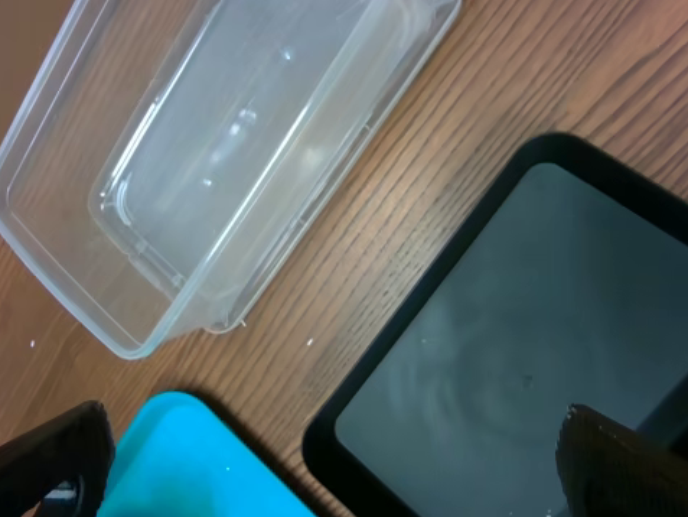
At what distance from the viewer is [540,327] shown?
304 mm

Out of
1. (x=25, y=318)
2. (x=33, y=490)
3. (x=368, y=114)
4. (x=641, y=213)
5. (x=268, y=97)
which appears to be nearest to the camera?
(x=33, y=490)

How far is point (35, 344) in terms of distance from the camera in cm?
44.9

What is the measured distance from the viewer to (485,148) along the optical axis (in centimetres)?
31.8

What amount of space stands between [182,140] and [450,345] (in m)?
0.272

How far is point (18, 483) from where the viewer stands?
67 millimetres

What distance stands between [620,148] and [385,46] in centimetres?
16.3

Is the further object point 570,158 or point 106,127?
point 106,127

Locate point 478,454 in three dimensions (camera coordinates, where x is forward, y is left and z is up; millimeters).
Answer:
(315, -90, -131)

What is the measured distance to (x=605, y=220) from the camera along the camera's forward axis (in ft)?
0.956

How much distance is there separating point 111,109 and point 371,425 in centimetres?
35.5

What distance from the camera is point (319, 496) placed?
0.353 m

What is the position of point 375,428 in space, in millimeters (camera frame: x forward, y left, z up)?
(336, -23, -121)

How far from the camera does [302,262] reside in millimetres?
359

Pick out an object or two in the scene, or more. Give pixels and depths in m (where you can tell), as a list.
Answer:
- black tray (553, 316): 0.301 m
- clear tub (206, 158)
- counter (351, 273): 0.347 m

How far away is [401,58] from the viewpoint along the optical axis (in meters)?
0.326

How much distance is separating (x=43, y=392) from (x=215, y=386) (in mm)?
197

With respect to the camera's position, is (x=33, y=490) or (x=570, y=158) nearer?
(x=33, y=490)
